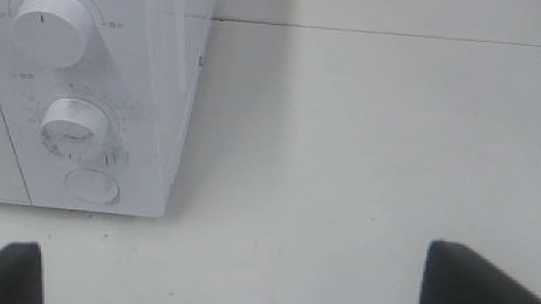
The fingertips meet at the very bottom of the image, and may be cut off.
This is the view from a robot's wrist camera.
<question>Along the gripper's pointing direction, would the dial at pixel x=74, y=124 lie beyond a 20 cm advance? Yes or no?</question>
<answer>Yes</answer>
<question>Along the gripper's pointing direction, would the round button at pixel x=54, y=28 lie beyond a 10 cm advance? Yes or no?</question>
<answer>Yes</answer>
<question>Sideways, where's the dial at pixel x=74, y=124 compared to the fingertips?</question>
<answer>Best guess: 8.4 cm left.</answer>
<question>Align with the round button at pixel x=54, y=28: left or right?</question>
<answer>Left!</answer>
